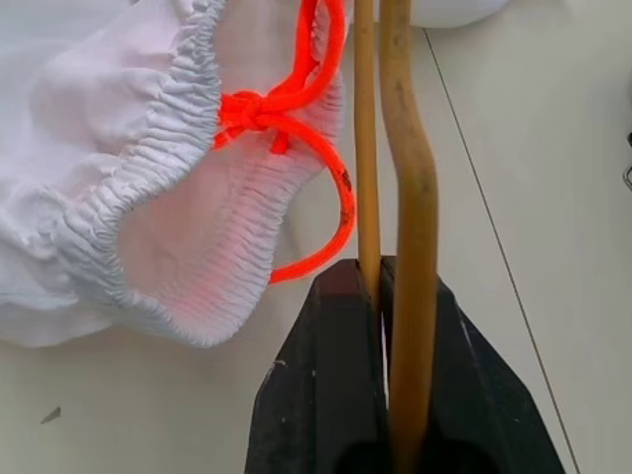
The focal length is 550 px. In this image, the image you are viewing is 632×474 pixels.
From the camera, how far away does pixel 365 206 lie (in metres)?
0.090

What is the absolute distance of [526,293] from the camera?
296mm

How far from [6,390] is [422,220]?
16.0 centimetres

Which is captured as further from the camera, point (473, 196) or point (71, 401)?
point (473, 196)

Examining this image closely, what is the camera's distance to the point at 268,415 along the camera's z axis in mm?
63

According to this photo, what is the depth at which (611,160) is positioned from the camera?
367 mm

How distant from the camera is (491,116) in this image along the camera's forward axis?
1.057 ft

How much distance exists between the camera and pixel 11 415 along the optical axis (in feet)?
0.549

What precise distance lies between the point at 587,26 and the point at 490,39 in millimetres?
112

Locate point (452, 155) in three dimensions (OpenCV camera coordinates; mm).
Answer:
(75, -44, 299)

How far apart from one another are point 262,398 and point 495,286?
244mm

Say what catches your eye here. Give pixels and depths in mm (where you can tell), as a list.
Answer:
- wire hanger (408,170)
- bright orange drawstring (311,86): 125 mm

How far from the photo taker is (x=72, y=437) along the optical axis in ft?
0.562

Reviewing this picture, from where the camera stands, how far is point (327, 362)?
0.065m

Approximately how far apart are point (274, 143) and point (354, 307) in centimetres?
6.9

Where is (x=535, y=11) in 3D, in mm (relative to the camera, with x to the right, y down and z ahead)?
(152, -155, 373)

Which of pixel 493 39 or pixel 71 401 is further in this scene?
pixel 493 39

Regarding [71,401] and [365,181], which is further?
[71,401]
